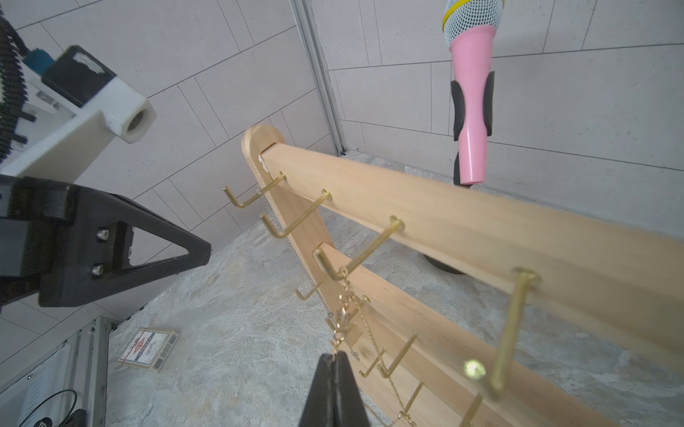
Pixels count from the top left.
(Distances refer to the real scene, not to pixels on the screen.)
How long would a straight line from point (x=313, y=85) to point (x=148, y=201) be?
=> about 19.0 inches
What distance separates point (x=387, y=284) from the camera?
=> about 6.6 inches
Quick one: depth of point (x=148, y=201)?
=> about 20.9 inches
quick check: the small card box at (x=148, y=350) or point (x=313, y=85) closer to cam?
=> the small card box at (x=148, y=350)
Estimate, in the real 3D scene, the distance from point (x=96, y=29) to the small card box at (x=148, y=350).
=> about 20.3 inches
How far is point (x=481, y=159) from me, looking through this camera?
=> about 9.2 inches
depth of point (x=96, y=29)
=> about 15.8 inches
